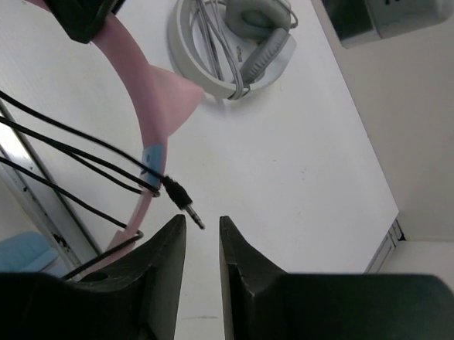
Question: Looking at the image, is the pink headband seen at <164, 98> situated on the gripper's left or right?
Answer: Left.

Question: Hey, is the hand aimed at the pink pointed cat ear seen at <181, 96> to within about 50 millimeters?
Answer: Yes.

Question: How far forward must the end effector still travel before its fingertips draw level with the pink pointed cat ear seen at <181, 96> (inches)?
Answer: About 3.0 inches.

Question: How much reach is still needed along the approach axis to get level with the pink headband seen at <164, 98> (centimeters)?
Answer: About 6.4 centimeters.

